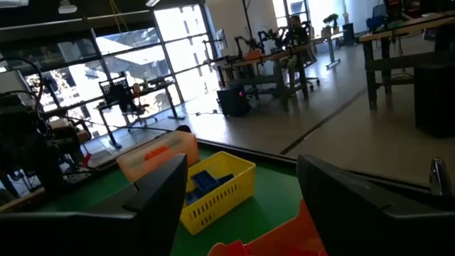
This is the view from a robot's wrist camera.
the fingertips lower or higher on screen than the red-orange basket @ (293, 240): Higher.
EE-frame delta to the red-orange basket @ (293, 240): 7 cm right, then 16 cm down, then 11 cm forward.
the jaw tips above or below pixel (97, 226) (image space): Above.
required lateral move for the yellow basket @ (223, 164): Left.
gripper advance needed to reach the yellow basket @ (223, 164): 32 cm.
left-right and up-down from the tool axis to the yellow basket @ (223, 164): 2 cm left, then 18 cm down.
